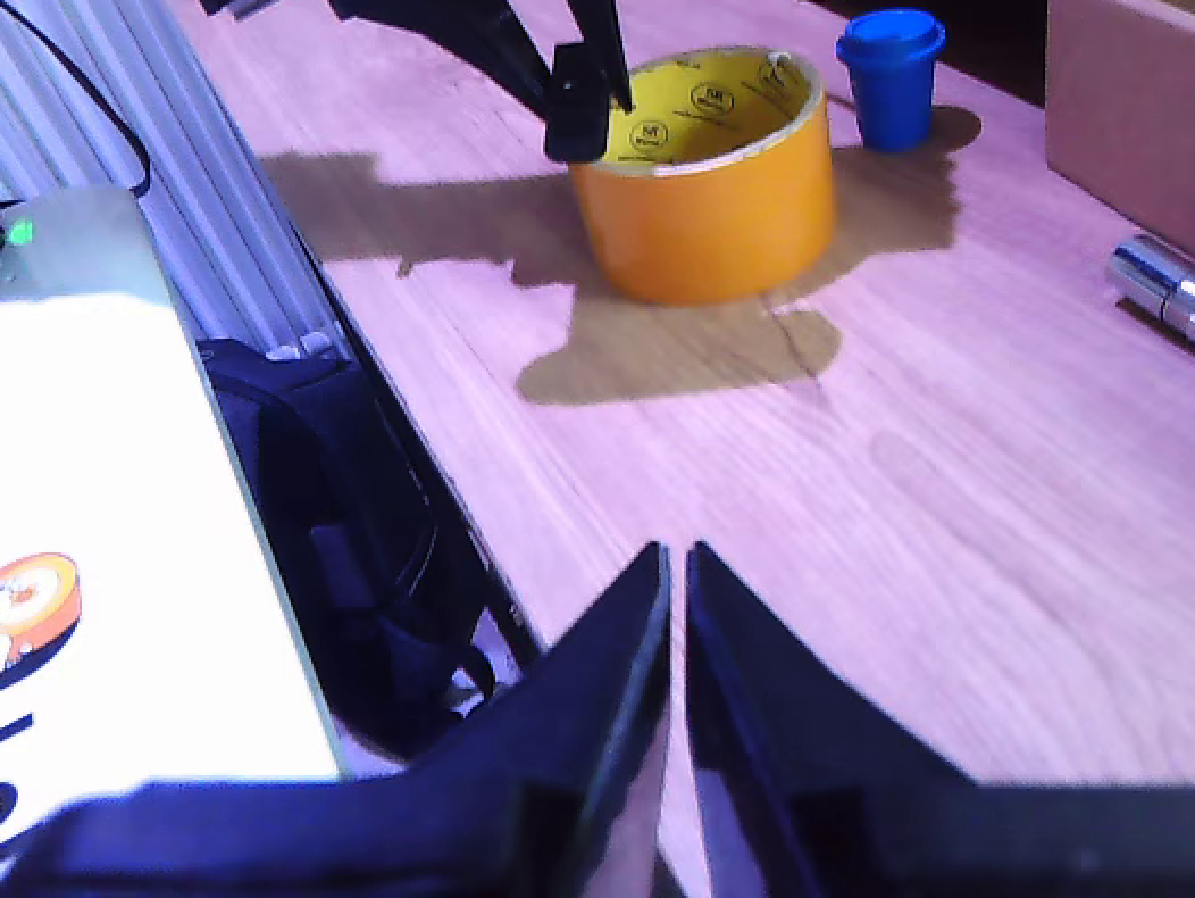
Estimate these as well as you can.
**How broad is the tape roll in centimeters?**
About 8 centimetres

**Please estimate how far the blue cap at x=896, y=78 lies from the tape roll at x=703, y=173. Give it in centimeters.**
About 10 centimetres

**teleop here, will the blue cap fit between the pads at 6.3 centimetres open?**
Yes

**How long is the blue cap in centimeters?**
About 5 centimetres

